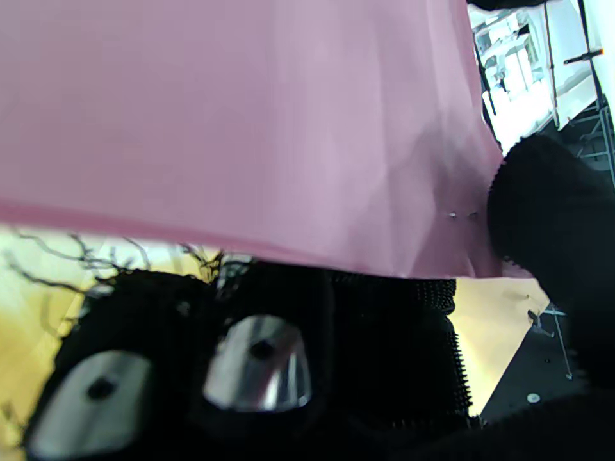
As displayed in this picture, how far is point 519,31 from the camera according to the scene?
313.7 centimetres

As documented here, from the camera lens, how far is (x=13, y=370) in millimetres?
361

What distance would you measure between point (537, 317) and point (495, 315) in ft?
0.855

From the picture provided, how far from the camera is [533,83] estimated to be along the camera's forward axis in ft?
10.521

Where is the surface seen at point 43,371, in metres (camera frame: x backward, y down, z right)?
(-0.373, 0.146, -0.273)

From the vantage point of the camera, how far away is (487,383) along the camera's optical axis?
0.858 metres

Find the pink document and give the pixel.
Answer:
[205,121]

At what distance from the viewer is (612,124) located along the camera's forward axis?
1.231 meters

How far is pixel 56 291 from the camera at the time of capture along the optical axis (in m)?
0.389

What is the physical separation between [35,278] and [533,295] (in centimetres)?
121.4

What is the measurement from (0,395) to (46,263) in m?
0.132

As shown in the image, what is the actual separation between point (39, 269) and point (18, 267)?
0.017 metres

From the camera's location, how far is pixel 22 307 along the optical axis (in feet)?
1.223

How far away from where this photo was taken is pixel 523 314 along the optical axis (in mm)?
1013

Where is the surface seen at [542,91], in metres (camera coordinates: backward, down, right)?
(-3.245, -1.339, 2.271)
